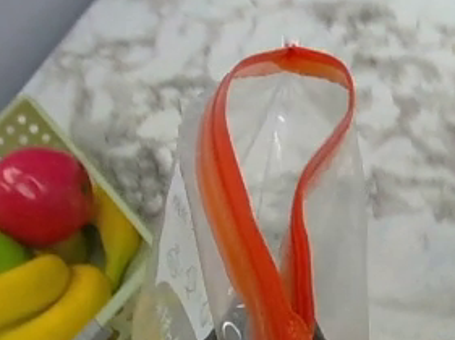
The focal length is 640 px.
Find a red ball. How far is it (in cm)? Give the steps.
Pixel: (39, 195)
Opposite edges: (39, 148), (39, 248)
Apparent span = 248 - 148 = 100 px
Physical span ≈ 7.8 cm
Depth = focal length · physical span / apparent span = 640 · 7.8 / 100 = 49.9 cm
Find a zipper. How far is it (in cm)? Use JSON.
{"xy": [271, 313], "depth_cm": 10.9}
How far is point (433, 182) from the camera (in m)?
0.459
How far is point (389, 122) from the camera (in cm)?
50.2
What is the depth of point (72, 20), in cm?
82.6
